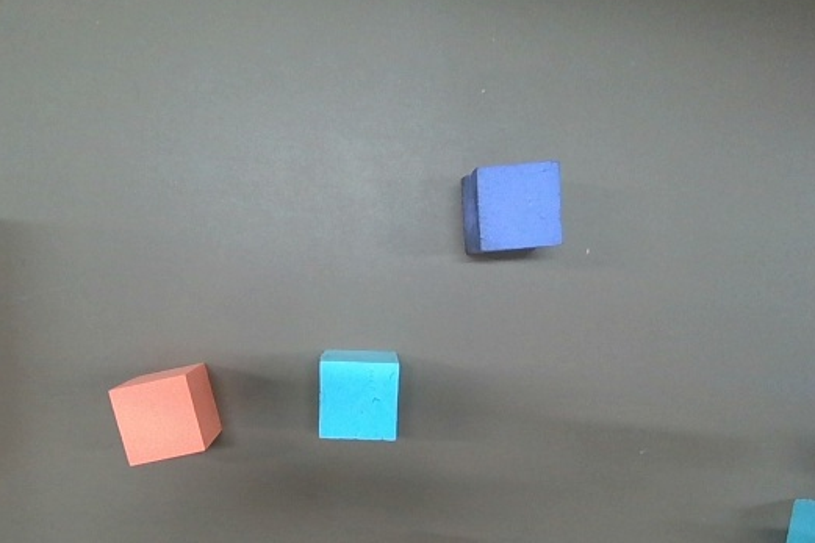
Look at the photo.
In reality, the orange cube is 77 millimeters wide.
